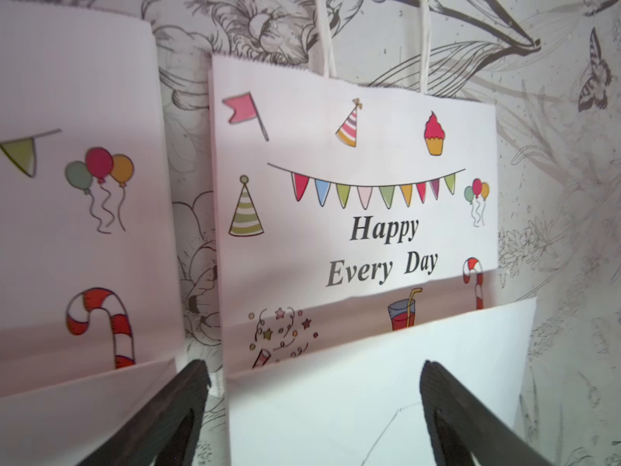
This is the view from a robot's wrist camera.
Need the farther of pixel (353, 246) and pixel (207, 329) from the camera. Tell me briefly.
When pixel (353, 246) and pixel (207, 329) are compared by camera distance, the farther is pixel (353, 246).
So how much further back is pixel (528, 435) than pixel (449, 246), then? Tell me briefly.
Behind pixel (449, 246), at a greater camera distance, sits pixel (528, 435), by 3.7 cm.
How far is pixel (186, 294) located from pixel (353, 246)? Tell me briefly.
The distance from pixel (186, 294) to pixel (353, 246) is 9.5 cm.
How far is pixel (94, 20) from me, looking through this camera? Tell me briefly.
Looking through the camera, pixel (94, 20) is about 11.2 cm away.
